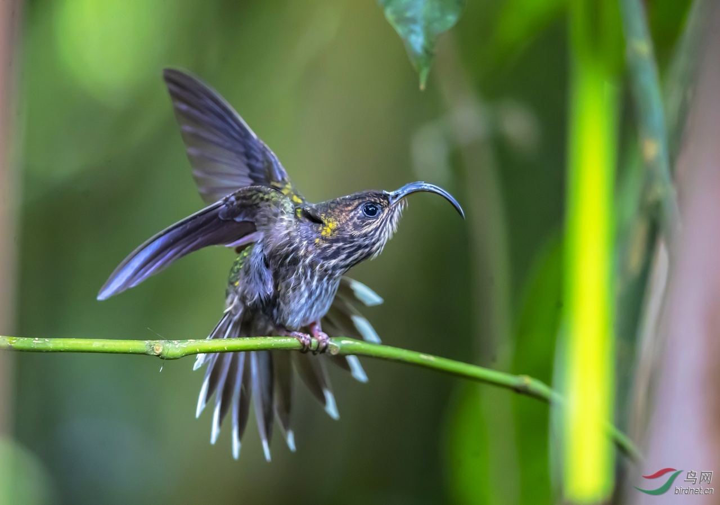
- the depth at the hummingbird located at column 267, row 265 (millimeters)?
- Roughly 280 millimeters from the viewpoint.
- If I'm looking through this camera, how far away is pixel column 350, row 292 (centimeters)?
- Maybe 31.3 centimeters.
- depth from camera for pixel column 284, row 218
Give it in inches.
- Somewhere near 10.9 inches.
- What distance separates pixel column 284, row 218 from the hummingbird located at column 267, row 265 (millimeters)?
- I'd say 15 millimeters.
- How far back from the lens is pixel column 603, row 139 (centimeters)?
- It's about 27.0 centimeters away.
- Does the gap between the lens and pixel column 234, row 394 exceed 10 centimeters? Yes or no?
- yes
